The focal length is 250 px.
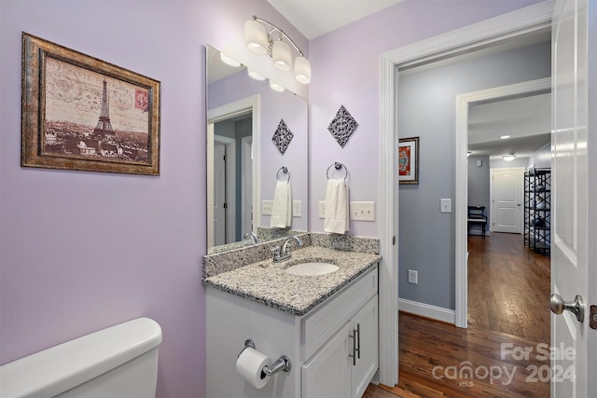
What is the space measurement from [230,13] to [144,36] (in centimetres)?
52

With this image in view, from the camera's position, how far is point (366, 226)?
162 centimetres

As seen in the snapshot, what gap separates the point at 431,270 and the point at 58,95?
277cm

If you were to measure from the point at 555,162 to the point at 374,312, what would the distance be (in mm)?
1131

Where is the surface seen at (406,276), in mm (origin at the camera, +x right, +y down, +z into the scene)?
(1094, 786, 2541)

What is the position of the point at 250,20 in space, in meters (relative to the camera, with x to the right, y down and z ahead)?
(-0.26, -0.99, 1.38)

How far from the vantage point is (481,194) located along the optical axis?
7.71 meters

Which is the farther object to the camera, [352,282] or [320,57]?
[320,57]

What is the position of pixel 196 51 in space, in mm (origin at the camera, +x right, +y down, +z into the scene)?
(-459, -662, 1125)

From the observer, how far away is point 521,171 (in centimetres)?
766

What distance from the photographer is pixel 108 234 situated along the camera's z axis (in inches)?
33.8

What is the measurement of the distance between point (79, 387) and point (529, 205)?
353 inches

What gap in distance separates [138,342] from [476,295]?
3.36 metres

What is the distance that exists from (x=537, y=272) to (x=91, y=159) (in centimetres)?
530

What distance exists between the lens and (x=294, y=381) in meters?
0.88

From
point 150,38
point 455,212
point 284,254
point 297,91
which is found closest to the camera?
point 150,38

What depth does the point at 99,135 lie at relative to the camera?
84cm

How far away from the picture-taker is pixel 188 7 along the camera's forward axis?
3.58 feet

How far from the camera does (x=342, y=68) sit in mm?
1703

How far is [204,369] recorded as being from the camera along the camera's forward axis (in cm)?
117

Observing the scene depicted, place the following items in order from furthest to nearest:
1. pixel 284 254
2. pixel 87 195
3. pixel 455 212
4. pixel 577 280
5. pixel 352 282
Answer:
pixel 455 212, pixel 284 254, pixel 352 282, pixel 87 195, pixel 577 280

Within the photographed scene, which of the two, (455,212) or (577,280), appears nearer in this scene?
(577,280)

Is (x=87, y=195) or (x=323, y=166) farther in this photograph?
(x=323, y=166)
